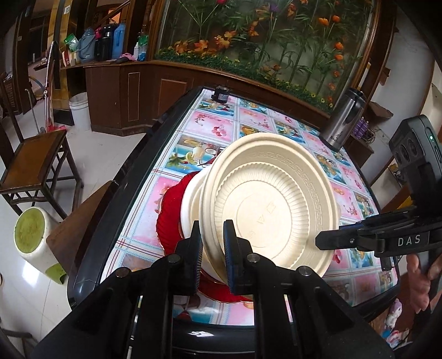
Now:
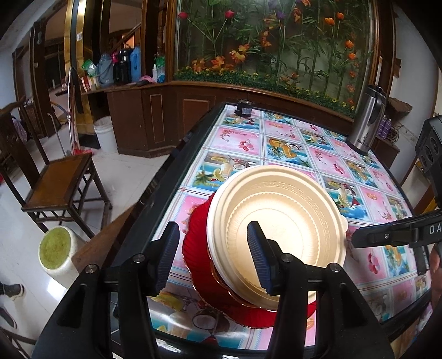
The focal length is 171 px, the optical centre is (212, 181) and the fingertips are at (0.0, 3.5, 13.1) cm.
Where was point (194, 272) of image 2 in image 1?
[167, 250]
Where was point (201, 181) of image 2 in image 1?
[173, 163]
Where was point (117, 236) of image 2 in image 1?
[92, 218]
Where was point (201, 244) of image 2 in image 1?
[174, 223]
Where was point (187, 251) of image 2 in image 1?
[161, 230]
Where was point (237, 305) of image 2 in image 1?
[207, 281]
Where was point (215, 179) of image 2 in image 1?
[187, 162]
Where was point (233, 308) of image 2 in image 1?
[203, 284]
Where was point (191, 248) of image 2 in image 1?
[165, 227]
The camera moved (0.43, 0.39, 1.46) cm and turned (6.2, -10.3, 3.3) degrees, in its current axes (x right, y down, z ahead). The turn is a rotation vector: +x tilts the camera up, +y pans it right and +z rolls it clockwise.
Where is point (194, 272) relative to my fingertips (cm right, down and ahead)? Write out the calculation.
In image 1: (167, 250)
Lens distortion: too large to triangulate
Depth by eye ≈ 14.9 cm
Right of the camera ≈ -1.8 cm
Down from the camera ≈ 9.0 cm
Offset = (right, down, depth) - fingertips = (-1.8, 9.0, 14.9) - (0.0, 3.5, 13.1) = (-1.8, 5.5, 1.8) cm
Between the fingers? no
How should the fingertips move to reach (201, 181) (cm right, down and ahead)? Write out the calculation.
In image 1: (173, 163)
Lens distortion: small
With the camera's turn undone = (173, 163) rotated by (-6.2, 10.3, -3.3) degrees = (204, 183)
Shift in x = 204 - 201 = 3 px, too small to triangulate
Depth by eye ≈ 32.1 cm
Right of the camera = (x - centre x) * depth / focal length = (201 - 212) * 32.1 / 171 = -2.1 cm
Down from the camera = (y - centre y) * depth / focal length = (181 - 181) * 32.1 / 171 = 0.0 cm
Offset = (right, down, depth) - fingertips = (-2.1, 0.0, 32.1) - (0.0, 3.5, 13.1) = (-2.1, -3.5, 19.0) cm
Between the fingers? no
